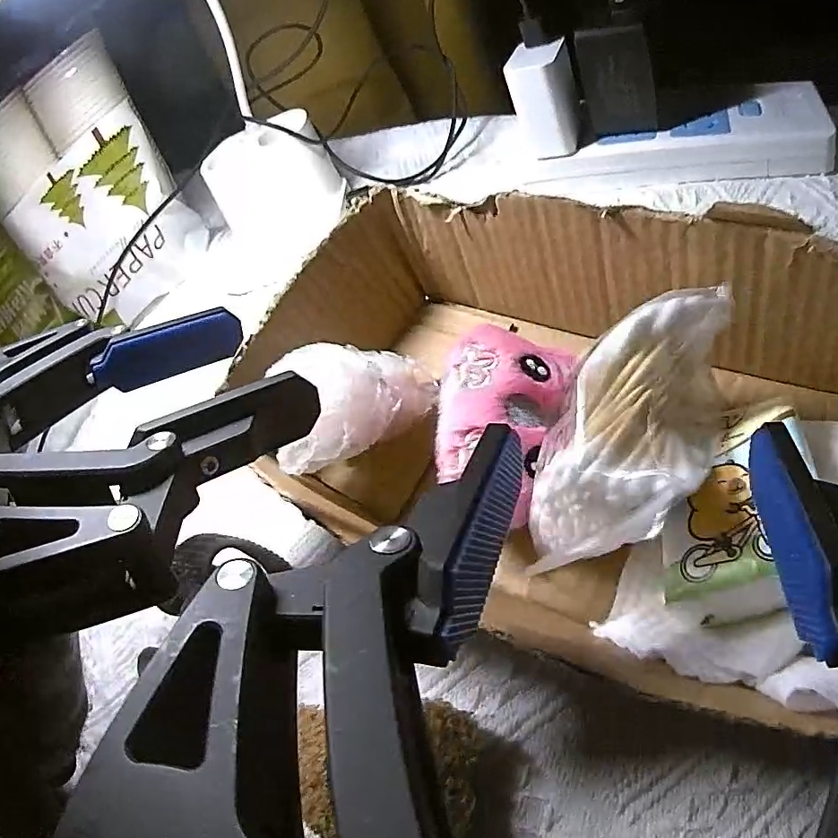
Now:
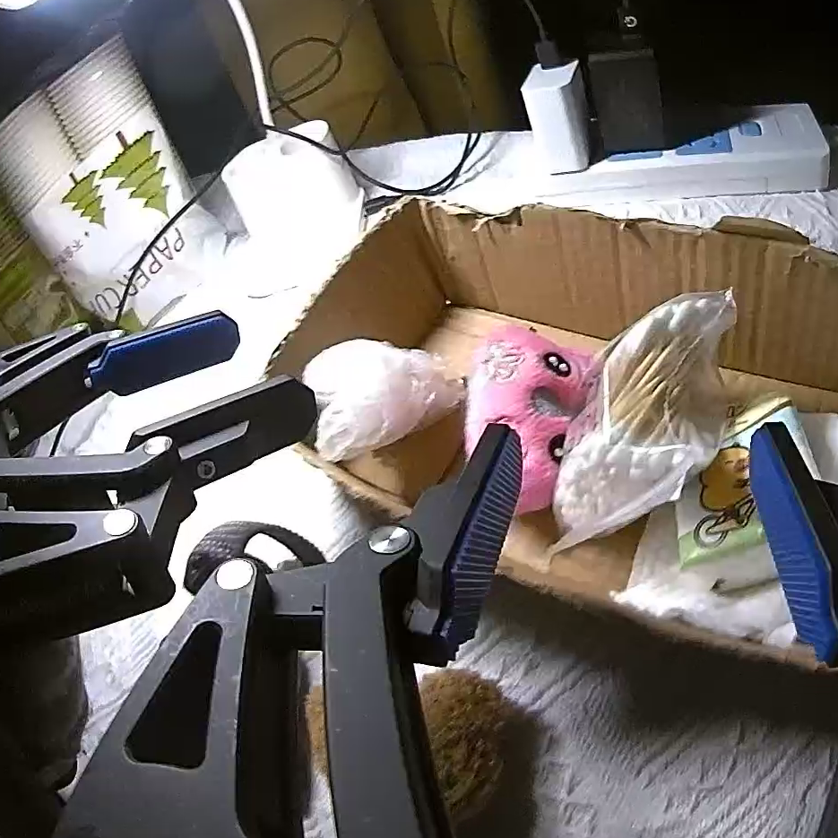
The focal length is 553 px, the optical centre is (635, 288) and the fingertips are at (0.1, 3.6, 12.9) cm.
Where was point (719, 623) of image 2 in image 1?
[707, 668]
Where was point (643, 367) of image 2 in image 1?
[626, 374]
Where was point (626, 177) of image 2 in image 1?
[616, 162]
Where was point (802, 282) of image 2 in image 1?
[806, 275]
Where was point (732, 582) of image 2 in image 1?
[723, 617]
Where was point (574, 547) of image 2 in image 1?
[554, 570]
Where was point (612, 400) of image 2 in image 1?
[590, 411]
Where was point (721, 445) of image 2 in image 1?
[712, 462]
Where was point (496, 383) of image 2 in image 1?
[468, 389]
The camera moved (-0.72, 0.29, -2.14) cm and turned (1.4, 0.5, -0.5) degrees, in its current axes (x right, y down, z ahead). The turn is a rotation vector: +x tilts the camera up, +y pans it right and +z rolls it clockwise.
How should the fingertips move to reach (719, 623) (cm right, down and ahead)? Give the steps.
Same point in image 1: (707, 668)
Lens distortion: too large to triangulate
Depth by eye ≈ 13.3 cm
Right of the camera ≈ 2.3 cm
Down from the camera ≈ 9.4 cm
From the fingertips = (right, down, depth) − fingertips = (2.3, 9.4, 13.3) − (0.1, 3.6, 12.9) = (2.2, 5.8, 0.4) cm
Is that point where the fingertips would close? no
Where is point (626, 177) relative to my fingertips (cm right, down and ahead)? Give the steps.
Same point in image 1: (616, 162)
Lens distortion: small
Without the rotation = (616, 162) rotated by (-1.4, -0.5, 0.5) degrees = (612, 176)
Shift in x = 612 − 626 = -14 px
Pixels from centre = 612 − 635 = -23 px
Depth = (focal length × move right − pixels from centre × move ahead) ÷ shift = (553 × (-0.72) − (-23) × (-2.14)) ÷ (-14) = (-398.16 − 49.22) ÷ (-14) = -447.38 ÷ (-14) = 32.0 cm
Right of the camera = (x − centre x) × depth ÷ focal length = (626 − 635) × 32.0 ÷ 553 = -0.5 cm
Down from the camera = (y − centre y) × depth ÷ focal length = (177 − 288) × 32.0 ÷ 553 = -6.4 cm
From the fingertips = (right, down, depth) − fingertips = (-0.5, -6.4, 32.0) − (0.1, 3.6, 12.9) = (-0.6, -10.0, 19.1) cm
Is that point where the fingertips would close? no
